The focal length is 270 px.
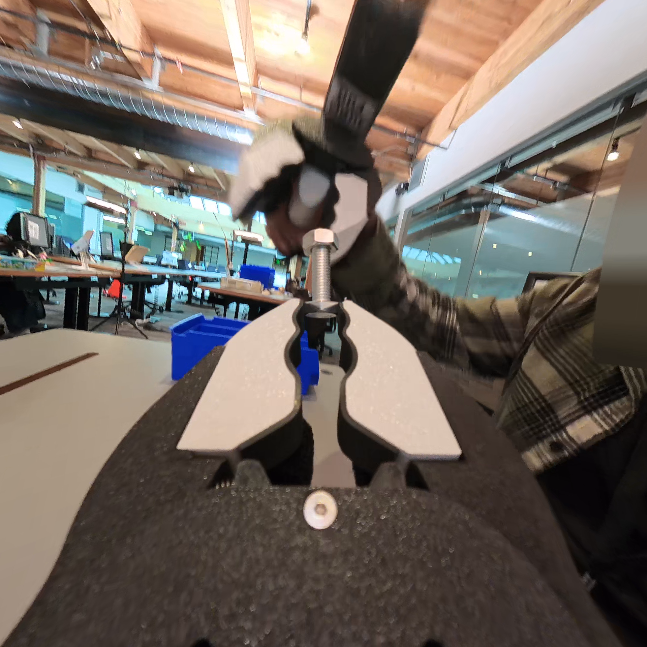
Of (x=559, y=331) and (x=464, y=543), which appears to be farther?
(x=559, y=331)

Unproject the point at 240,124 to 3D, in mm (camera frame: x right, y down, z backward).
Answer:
(-1040, -2476, -3383)

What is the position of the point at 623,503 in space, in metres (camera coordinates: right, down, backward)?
(0.267, 0.160, -0.241)

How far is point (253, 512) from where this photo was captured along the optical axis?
49 mm

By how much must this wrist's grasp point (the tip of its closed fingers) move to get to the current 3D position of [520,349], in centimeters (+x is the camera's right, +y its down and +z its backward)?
(28.5, 4.7, -24.9)

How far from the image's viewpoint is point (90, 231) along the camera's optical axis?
2555 mm

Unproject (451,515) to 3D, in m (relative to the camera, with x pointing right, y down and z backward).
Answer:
(0.023, 0.035, -0.049)

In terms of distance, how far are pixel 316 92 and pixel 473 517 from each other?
458.1cm

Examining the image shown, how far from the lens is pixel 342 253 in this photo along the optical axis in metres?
0.18

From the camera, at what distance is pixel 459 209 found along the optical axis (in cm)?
367.1

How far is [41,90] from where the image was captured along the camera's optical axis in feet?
11.35

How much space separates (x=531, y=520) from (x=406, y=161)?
4858 mm

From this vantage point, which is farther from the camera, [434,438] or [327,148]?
[327,148]

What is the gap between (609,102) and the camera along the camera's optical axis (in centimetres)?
171.6

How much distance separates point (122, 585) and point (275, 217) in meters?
0.24

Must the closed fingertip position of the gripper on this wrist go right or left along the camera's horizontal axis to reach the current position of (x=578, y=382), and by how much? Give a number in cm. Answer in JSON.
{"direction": "right", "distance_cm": 28.8}

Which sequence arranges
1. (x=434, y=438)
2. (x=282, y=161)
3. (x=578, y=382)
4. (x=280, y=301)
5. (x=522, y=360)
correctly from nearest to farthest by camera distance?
(x=434, y=438) < (x=282, y=161) < (x=578, y=382) < (x=522, y=360) < (x=280, y=301)

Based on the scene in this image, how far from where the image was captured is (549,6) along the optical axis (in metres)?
2.06

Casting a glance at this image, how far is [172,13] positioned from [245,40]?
91.8 centimetres

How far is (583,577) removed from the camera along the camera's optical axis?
24.4cm

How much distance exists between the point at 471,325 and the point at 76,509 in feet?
1.70

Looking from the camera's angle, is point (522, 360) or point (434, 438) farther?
point (522, 360)

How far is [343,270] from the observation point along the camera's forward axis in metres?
0.33

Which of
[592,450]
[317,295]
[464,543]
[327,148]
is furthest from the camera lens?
[592,450]

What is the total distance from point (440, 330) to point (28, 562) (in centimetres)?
48.1

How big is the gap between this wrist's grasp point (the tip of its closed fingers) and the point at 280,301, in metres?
1.71

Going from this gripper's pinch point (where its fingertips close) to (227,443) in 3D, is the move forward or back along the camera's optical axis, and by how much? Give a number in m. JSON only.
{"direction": "back", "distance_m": 0.080}
